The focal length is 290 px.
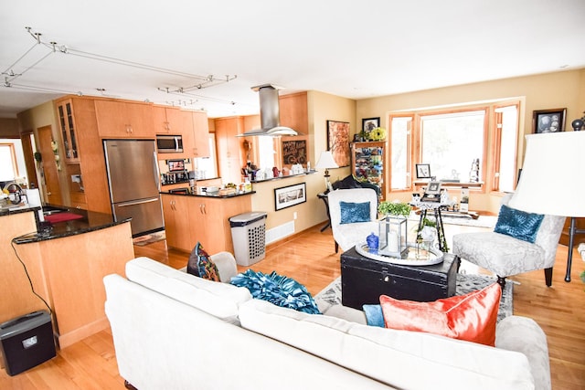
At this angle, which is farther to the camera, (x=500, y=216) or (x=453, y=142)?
(x=453, y=142)

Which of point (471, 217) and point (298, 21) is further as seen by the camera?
point (471, 217)

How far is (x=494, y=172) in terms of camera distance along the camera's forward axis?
19.4 ft

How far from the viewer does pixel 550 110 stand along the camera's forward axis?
188 inches

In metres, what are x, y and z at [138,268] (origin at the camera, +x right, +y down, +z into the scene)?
(-0.93, 0.45, 1.77)

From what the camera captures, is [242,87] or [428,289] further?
[242,87]

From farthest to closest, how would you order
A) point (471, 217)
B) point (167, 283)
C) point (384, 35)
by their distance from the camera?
point (471, 217)
point (384, 35)
point (167, 283)

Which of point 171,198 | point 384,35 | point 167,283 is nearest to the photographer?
point 167,283

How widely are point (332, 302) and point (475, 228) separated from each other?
11.5 feet

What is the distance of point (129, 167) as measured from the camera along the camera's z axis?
17.5ft

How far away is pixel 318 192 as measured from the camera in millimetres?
5688

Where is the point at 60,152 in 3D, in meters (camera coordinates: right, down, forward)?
(-4.09, -0.74, 5.19)

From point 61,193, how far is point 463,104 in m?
7.87

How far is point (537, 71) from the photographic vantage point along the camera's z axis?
4648mm

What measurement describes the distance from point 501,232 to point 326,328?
3028 mm

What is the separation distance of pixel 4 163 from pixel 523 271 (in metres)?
9.59

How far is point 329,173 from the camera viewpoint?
6023 millimetres

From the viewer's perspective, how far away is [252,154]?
8664 mm

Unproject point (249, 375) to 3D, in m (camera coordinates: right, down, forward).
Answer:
(-0.17, 0.70, 1.13)

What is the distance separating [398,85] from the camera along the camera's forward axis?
522 centimetres

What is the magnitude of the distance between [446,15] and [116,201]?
17.9ft

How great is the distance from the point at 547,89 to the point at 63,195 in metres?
8.64

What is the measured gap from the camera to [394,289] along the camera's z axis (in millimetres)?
2389
